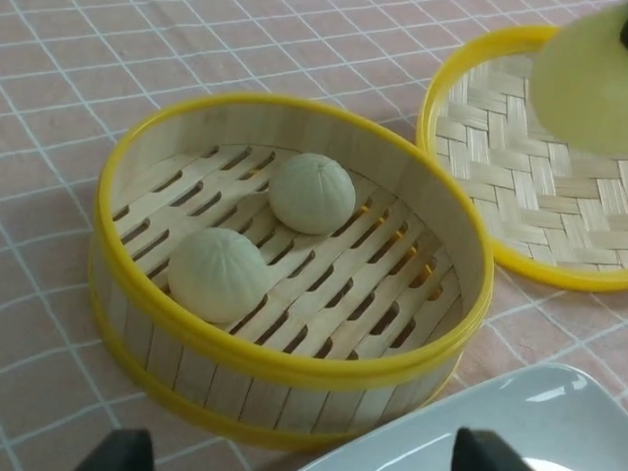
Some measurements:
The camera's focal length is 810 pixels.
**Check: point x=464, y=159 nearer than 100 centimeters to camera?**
Yes.

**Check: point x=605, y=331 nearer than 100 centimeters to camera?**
Yes.

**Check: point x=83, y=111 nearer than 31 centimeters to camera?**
No.

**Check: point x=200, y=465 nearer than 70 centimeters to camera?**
Yes.

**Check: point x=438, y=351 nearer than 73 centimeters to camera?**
Yes.

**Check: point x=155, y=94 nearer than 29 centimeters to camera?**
No.

